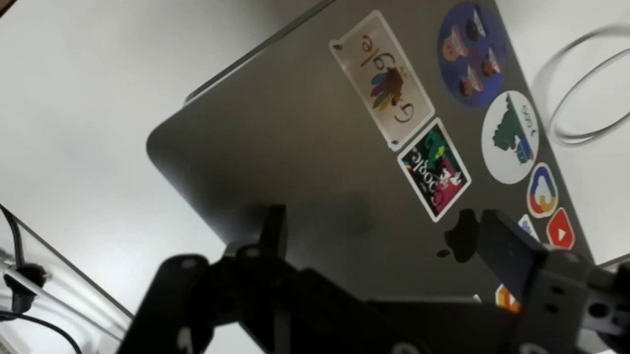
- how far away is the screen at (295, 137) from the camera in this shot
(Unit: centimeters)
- 15.7 centimeters
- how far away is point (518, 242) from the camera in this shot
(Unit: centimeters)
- 12.9 centimeters
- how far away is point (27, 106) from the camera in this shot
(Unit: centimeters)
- 27.3 centimeters
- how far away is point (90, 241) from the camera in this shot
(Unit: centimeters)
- 33.2 centimeters
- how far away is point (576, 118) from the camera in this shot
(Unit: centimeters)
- 26.0 centimeters
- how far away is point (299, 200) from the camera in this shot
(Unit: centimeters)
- 16.2 centimeters
